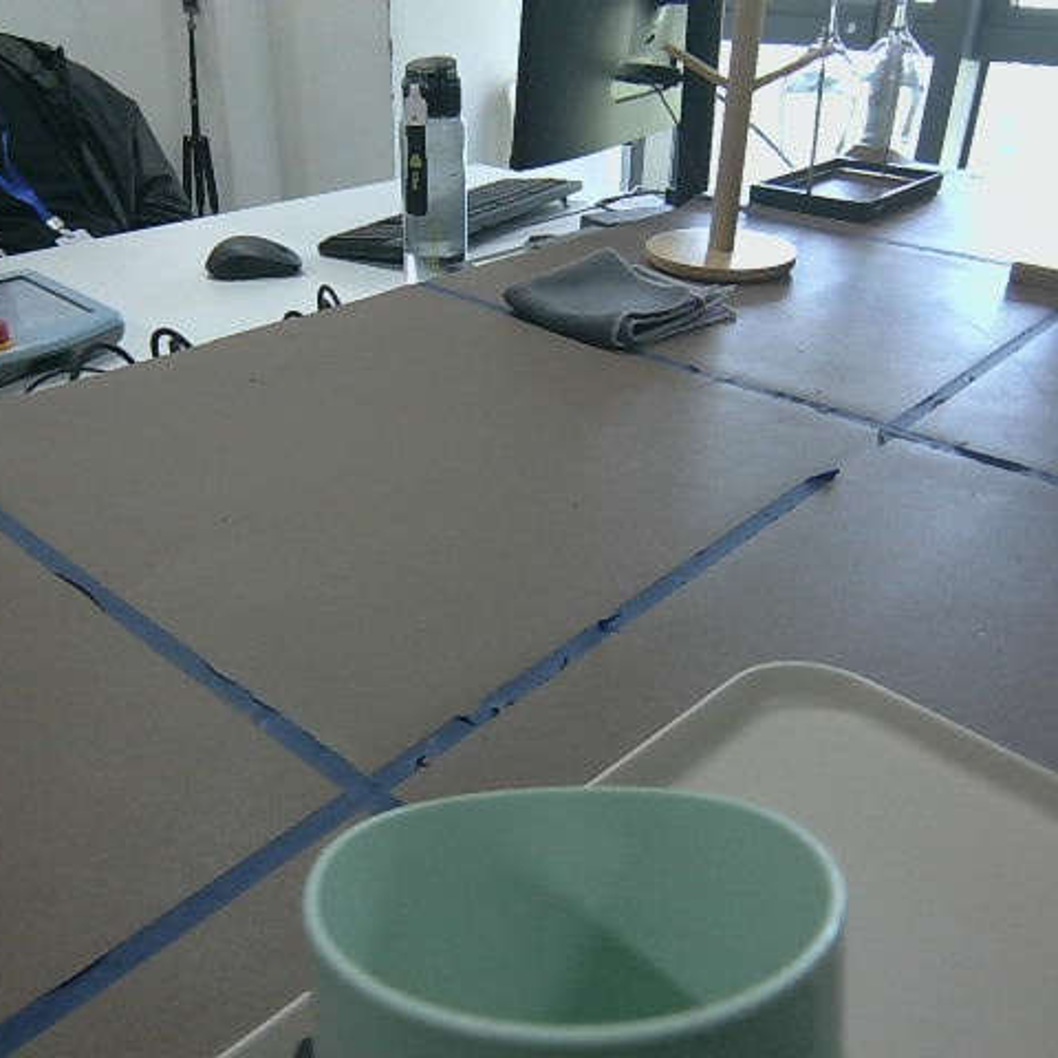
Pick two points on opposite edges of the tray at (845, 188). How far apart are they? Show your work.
Actual size ≈ 18.6 cm
Opposite edges: (762, 181), (928, 198)
Size in pixels = √((928 − 762)² + (198 − 181)²) = 167 px
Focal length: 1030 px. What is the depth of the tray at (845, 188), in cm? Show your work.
Depth = focal length × actual size ÷ size in pixels = 1030 × 18.6 ÷ 167 = 114.7 cm
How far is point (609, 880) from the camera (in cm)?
17.8
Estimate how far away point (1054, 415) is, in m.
0.602
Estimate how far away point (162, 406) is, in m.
0.605
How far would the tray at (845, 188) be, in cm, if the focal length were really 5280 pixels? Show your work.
Depth = focal length × actual size ÷ size in pixels = 5280 × 18.6 ÷ 167 = 588.1 cm
